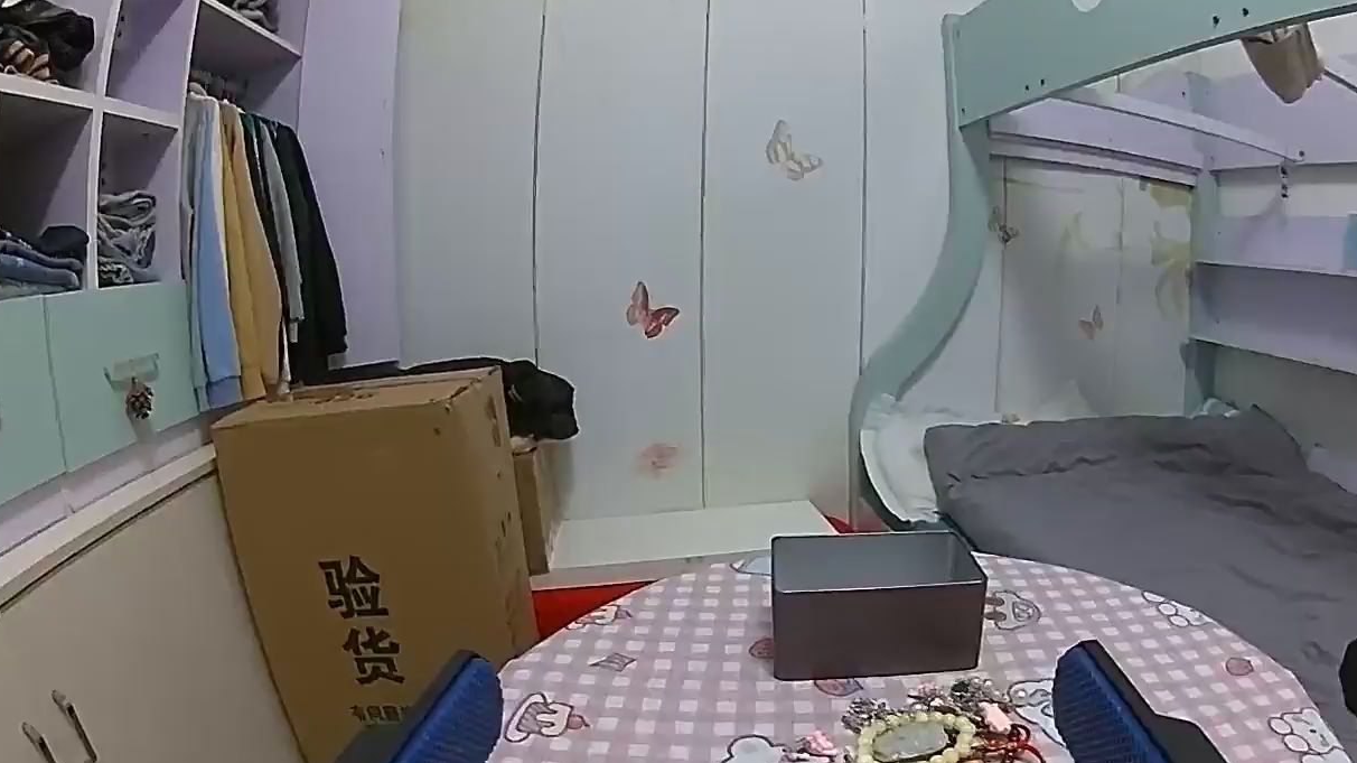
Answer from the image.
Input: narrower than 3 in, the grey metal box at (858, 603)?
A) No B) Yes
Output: A)
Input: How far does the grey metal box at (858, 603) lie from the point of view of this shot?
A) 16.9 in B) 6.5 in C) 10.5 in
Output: A)
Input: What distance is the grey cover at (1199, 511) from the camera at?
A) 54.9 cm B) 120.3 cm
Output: B)
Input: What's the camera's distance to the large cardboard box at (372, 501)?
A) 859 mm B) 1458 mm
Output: A)
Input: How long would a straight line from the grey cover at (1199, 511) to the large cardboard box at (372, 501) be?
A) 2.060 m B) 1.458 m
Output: B)
